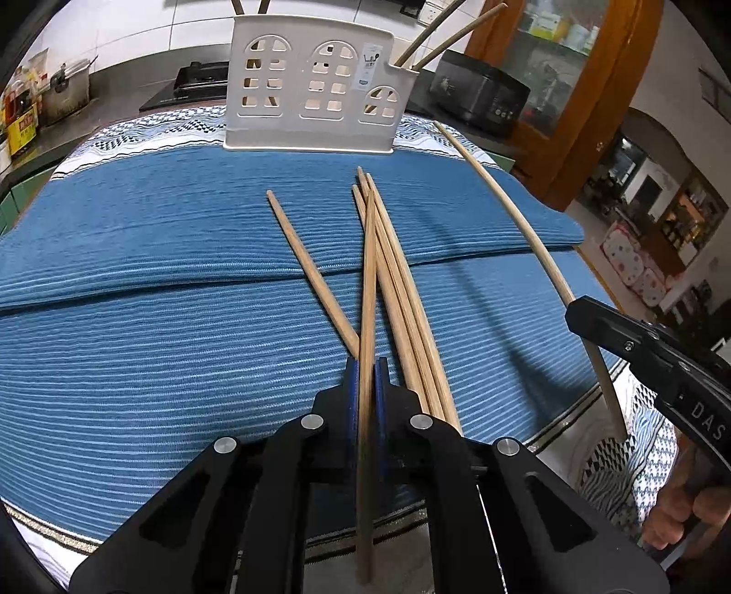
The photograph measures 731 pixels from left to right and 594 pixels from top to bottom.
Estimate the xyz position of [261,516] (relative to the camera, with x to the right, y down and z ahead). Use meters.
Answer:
(-0.023, 0.048, 0.044)

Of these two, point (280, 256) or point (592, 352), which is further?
point (280, 256)

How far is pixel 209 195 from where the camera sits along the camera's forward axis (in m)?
0.18

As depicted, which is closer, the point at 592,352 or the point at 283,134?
the point at 592,352

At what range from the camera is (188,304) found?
13.3 centimetres

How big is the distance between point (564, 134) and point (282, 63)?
91.5cm

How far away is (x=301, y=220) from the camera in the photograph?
0.19 m

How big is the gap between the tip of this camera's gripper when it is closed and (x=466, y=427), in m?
0.06

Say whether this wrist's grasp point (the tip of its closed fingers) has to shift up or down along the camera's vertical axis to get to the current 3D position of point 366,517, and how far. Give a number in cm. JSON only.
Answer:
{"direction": "down", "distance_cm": 5.3}

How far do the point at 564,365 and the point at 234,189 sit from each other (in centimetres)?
29.2

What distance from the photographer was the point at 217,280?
145 millimetres

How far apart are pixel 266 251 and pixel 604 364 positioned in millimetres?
202

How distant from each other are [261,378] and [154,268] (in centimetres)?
9.0

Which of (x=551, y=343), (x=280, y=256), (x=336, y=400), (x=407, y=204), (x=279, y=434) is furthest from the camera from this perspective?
(x=407, y=204)

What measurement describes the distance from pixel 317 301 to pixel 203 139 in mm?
244

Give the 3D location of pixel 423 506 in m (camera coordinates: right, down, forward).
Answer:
(0.025, 0.096, 0.100)

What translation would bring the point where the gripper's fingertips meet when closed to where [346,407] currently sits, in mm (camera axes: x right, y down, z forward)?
(-7, 3, -42)

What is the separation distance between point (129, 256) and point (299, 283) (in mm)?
114

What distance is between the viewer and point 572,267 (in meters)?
0.28

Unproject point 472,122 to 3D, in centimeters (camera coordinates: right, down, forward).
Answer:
(32.8, -54.5, 72.2)

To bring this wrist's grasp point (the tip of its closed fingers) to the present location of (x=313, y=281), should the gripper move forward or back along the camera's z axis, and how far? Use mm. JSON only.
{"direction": "forward", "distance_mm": 24}

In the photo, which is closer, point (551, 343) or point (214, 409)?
point (214, 409)

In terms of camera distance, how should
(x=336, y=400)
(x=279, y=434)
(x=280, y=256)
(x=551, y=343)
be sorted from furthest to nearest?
(x=551, y=343)
(x=280, y=256)
(x=336, y=400)
(x=279, y=434)

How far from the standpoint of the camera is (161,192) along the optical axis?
6.74 inches

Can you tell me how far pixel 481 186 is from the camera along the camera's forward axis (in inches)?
12.35

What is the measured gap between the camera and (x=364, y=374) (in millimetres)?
125

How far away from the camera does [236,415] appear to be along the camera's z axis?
0.11m
